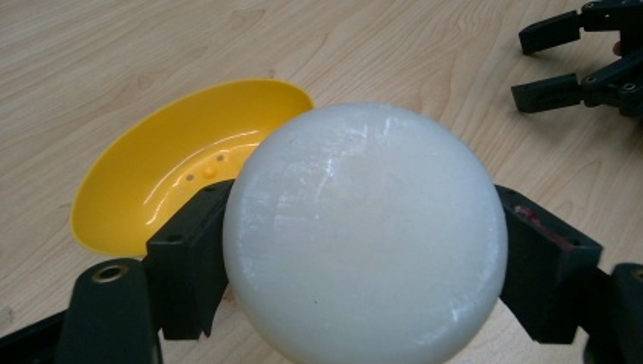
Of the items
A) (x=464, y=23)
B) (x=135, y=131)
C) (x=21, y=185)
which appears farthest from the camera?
(x=464, y=23)

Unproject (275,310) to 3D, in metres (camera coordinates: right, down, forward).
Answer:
(-0.010, 0.026, 0.068)

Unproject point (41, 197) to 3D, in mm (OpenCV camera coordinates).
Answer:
(-174, 10, 203)

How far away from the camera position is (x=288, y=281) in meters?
0.068

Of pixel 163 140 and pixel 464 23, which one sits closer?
pixel 163 140

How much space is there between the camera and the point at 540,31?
268 millimetres

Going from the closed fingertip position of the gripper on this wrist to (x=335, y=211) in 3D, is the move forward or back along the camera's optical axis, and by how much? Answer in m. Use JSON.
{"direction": "back", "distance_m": 0.043}

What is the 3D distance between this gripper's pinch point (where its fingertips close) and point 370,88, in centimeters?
16.9

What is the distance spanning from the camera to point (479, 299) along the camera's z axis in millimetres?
67

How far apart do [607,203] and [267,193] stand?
0.834 feet

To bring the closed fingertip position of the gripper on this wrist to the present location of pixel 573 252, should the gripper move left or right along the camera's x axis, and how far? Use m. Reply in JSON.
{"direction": "right", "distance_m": 0.040}

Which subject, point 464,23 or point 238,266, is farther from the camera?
point 464,23

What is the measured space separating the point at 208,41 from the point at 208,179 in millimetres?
150

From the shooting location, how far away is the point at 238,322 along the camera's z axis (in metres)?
0.176

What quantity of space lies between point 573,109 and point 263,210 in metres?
0.292

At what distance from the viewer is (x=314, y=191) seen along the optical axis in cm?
7.2

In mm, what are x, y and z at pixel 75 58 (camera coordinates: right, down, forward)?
(-196, -99, 259)

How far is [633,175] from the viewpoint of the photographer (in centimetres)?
23.4

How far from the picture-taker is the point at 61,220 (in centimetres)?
19.6

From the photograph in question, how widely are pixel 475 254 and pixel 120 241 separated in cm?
15.0

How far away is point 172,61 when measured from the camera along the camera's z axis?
0.263 m

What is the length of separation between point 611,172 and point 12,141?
16.42 inches

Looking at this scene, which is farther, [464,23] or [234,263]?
[464,23]

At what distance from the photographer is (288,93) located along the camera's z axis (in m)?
0.183

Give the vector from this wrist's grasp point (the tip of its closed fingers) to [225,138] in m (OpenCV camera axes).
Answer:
(-0.066, -0.033, 0.078)

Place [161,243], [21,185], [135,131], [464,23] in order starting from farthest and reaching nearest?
1. [464,23]
2. [21,185]
3. [135,131]
4. [161,243]
